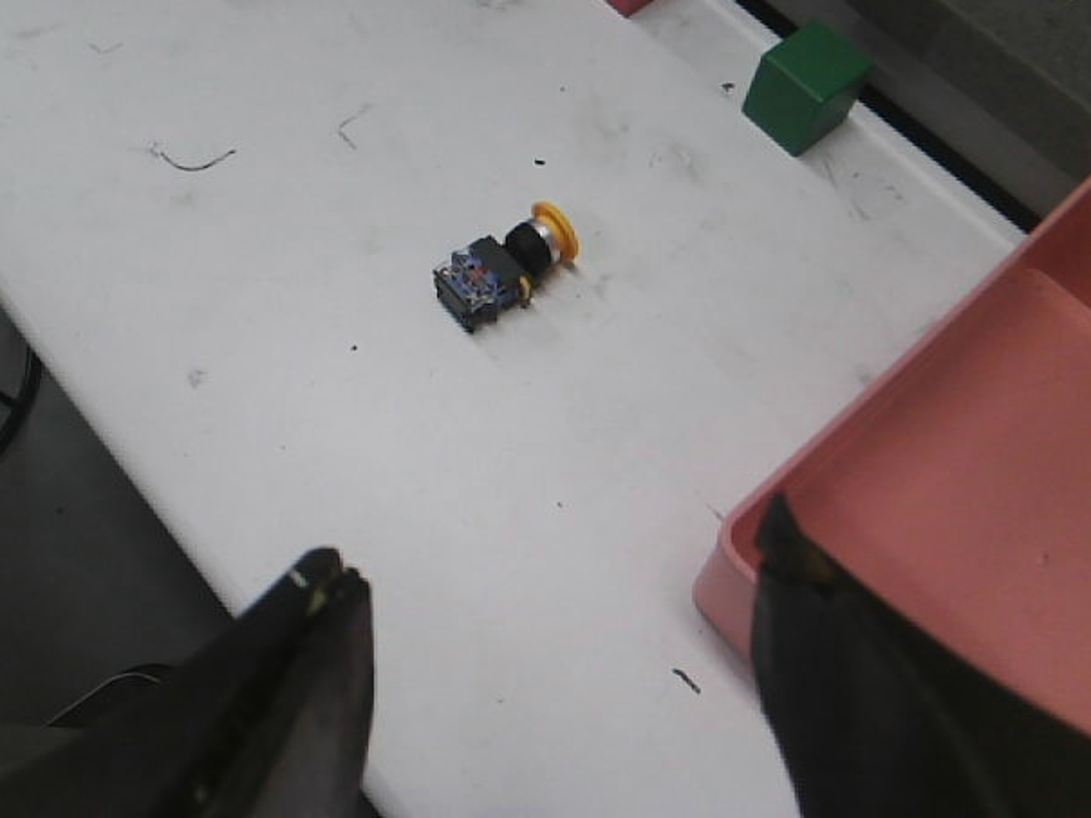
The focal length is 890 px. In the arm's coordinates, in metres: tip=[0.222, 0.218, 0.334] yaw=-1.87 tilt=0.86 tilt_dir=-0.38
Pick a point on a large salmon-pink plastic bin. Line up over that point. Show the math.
Large salmon-pink plastic bin: pixel (965, 488)
Where the gripper would land: (498, 778)
Offset right in the image ≈ 0.238 m
Offset up in the image ≈ 0.132 m
Image right, in the arm's axes = (cos(yaw), sin(yaw)) = (cos(-1.87), sin(-1.87)) = (-0.295, -0.956)
Image up, in the arm's axes = (-sin(yaw), cos(yaw)) = (0.956, -0.295)
Move = offset right × image right + offset up × image up = 0.238 × (-0.295, -0.956) + 0.132 × (0.956, -0.295) = (0.056, -0.266) m
Goal = tip + move = (0.222, 0.218) + (0.056, -0.266) = (0.278, -0.048) m
Distance to move = √(0.056² + (-0.266)²) = 0.272 m
Lined up to begin with (within 0.02 m)? 0.272 ≥ 0.02, so no
